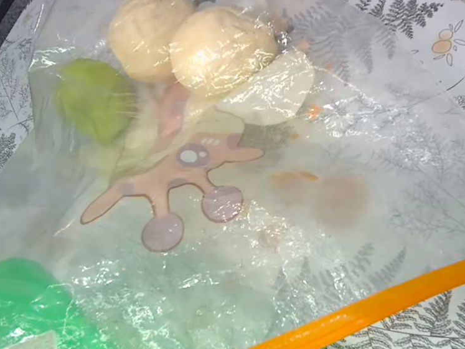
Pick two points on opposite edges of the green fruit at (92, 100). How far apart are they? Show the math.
True size ≈ 6.7 cm
Edge pixels: (75, 127), (114, 69)
Apparent size = √((114 − 75)² + (127 − 69)²) = 70 px
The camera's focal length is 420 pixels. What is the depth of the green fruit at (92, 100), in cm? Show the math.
Distance = focal length × true size ÷ apparent size = 420 × 6.7 ÷ 70 = 40.2 cm
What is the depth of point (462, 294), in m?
0.242
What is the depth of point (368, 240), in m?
0.278
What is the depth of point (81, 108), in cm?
40.8
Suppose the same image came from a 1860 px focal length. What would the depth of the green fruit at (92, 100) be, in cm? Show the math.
Distance = focal length × true size ÷ apparent size = 1860 × 6.7 ÷ 70 = 178.0 cm
